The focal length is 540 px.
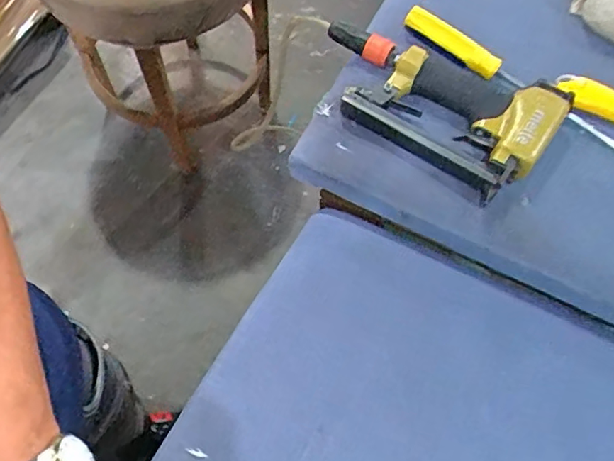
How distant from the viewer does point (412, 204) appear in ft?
1.743

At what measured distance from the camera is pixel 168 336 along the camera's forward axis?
1286mm

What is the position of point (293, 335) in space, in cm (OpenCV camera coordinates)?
(-1.4, 10.3, 53.2)

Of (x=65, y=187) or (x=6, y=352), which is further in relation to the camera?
(x=65, y=187)

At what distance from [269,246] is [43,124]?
690mm

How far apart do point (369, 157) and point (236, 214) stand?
88.4 centimetres

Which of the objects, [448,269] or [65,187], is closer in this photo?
[448,269]

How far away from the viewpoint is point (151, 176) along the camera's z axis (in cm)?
138.1

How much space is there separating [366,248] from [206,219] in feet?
2.908

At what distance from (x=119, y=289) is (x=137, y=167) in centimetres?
30.9

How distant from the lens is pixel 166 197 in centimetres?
137.9

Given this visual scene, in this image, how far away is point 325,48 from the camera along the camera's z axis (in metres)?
1.464

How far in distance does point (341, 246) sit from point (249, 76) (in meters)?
0.996

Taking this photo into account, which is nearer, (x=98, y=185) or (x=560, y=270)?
(x=560, y=270)

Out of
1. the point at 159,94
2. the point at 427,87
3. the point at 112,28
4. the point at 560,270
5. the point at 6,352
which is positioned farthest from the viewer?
the point at 159,94

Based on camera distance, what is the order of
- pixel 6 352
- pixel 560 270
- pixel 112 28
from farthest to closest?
pixel 112 28 > pixel 560 270 > pixel 6 352

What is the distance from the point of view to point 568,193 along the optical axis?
1.714 ft

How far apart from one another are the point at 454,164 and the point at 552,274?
13.7 cm

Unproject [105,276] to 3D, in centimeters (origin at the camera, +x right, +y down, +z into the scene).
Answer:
(-49.6, 11.3, 133.8)

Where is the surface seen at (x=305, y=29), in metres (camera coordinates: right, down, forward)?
(-0.005, -0.549, 1.483)

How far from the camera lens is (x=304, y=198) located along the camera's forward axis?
53.98 inches

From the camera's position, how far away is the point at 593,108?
527mm

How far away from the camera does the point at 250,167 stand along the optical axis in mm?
1459
